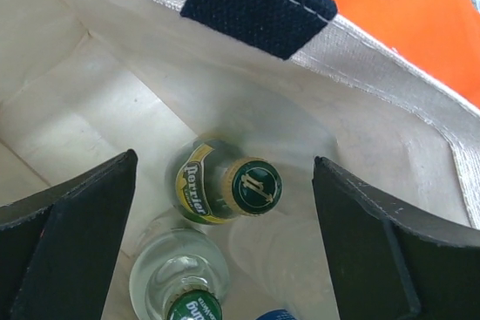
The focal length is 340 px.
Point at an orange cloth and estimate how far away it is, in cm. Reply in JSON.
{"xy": [419, 10], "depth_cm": 40.4}
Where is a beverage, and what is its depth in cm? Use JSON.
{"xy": [179, 274], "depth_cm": 18.9}
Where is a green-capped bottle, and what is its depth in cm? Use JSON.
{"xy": [241, 178], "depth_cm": 15.9}
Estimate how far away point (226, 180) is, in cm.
16.5
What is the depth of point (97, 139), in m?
0.313
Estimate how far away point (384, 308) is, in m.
0.078
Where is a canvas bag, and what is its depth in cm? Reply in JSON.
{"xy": [84, 67], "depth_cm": 31.2}
